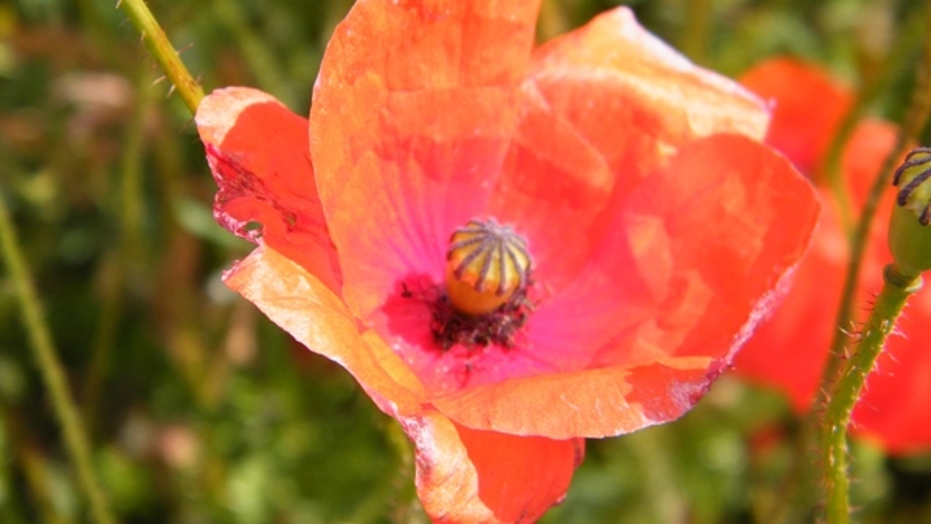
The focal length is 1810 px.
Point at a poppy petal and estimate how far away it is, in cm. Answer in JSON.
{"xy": [667, 293], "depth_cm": 20.5}
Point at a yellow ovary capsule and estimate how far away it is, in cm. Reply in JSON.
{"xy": [484, 267], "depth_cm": 19.8}
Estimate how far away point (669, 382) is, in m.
0.178
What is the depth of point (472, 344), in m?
0.208
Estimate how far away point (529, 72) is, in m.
0.209
